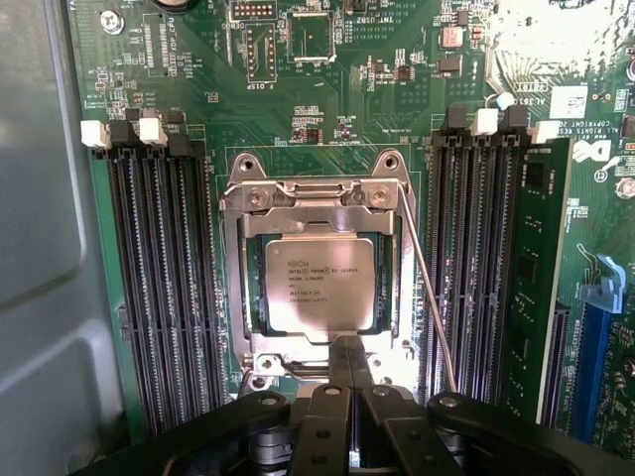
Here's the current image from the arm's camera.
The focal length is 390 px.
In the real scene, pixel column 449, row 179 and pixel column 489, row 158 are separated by 1.6 cm, point to point.
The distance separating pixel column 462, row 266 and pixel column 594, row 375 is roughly 7.2 cm.
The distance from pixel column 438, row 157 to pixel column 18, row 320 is 15.2 cm.
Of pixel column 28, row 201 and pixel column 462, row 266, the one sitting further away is pixel column 462, row 266.
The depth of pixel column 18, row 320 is 12.1 cm.
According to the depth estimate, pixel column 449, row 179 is 15.0 cm from the camera.
